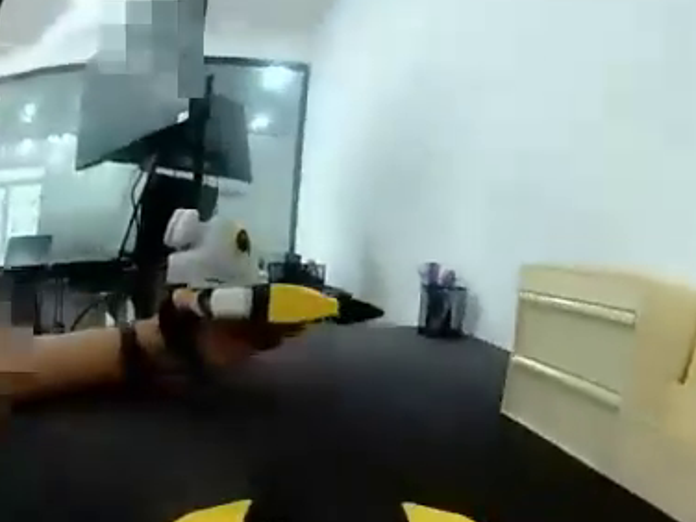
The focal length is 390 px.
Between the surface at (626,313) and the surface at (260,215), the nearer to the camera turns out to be the surface at (626,313).
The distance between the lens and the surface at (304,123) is 2.62 m.
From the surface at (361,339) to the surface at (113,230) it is 2.41 m.
